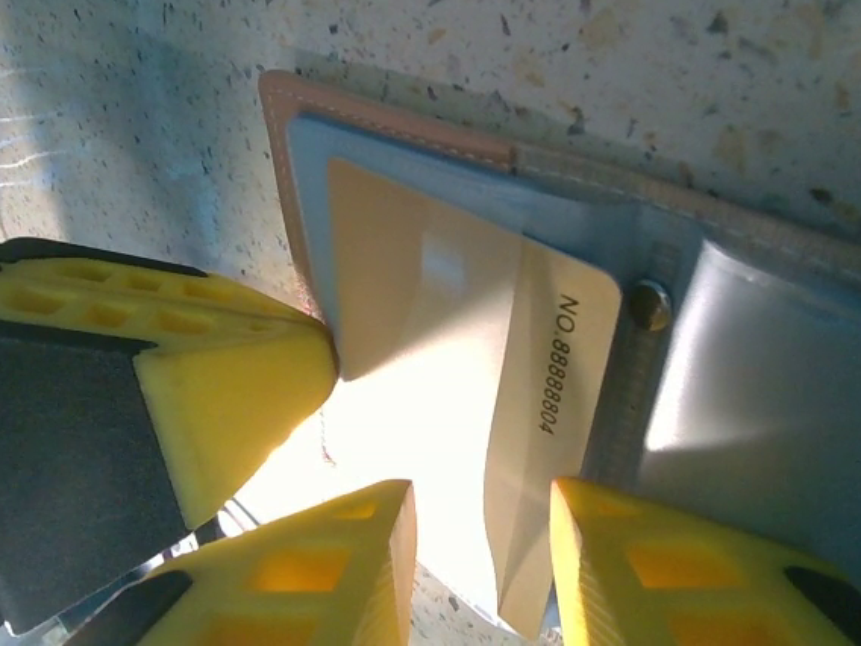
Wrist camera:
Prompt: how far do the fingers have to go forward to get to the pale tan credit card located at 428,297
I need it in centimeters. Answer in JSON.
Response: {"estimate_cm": 1.8}

